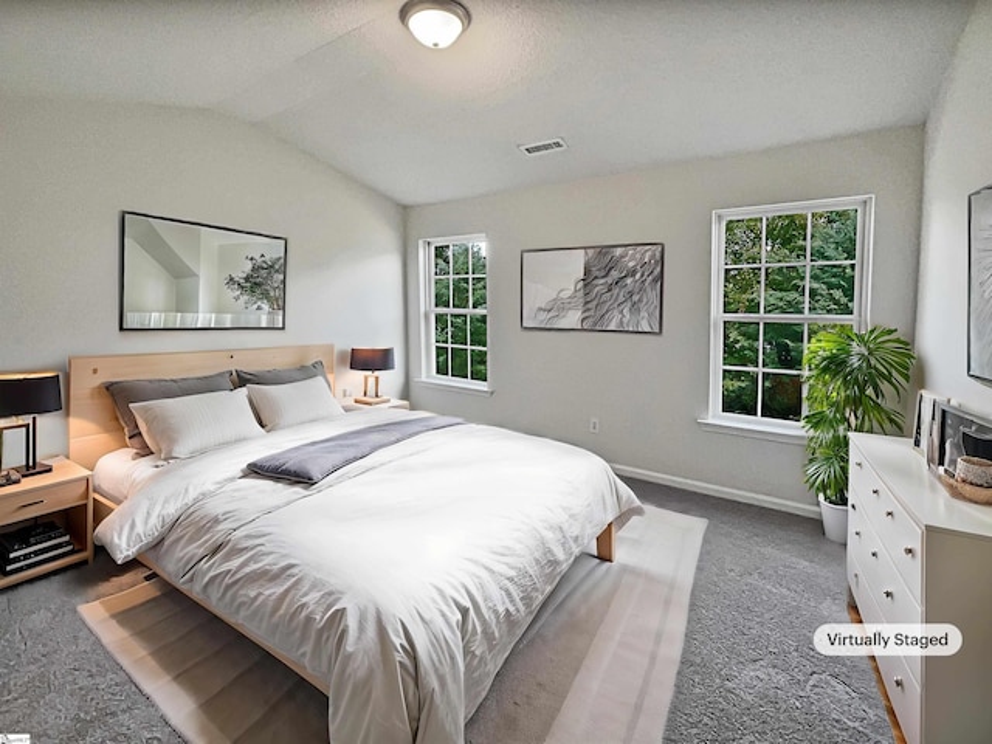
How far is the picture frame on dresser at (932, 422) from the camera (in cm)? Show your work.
Edges: (942, 397), (928, 463)
Actual size ≈ 30.2 cm
Size in pixels = sqrt((942 - 928)^2 + (463 - 397)^2) = 67 px
Focal length ≈ 490 px
Distance = focal length * actual size / size in pixels = 490 * 30.2 / 67 = 220.9 cm
